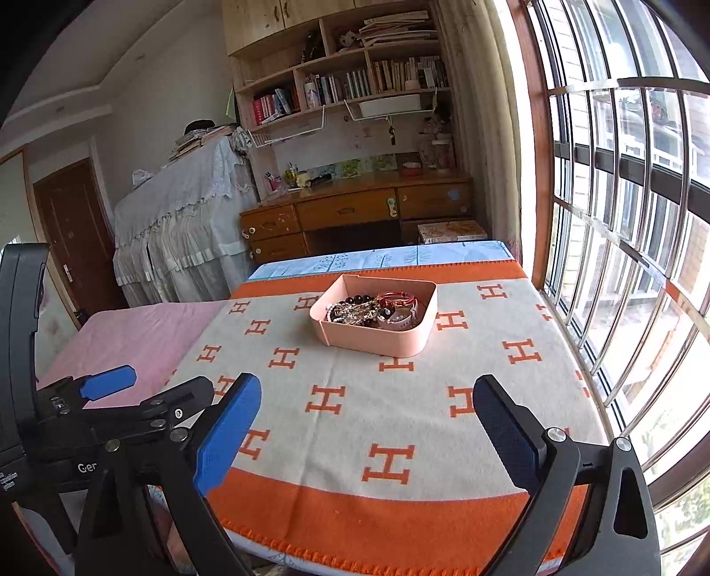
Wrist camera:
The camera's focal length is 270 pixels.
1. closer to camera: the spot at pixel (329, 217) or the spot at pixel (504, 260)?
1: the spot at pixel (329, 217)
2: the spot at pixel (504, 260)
2
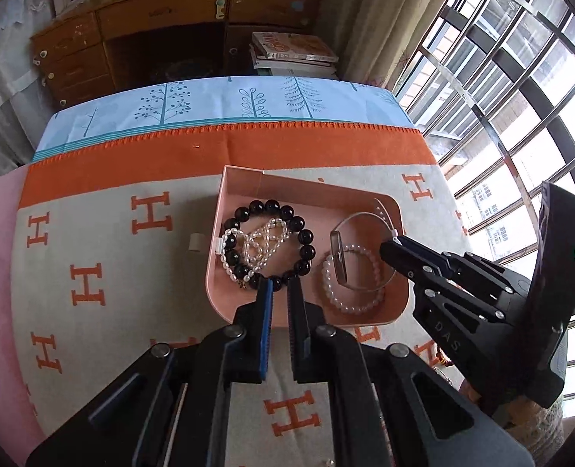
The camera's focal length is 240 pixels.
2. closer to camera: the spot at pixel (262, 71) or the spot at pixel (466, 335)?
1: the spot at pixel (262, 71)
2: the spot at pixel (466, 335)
2
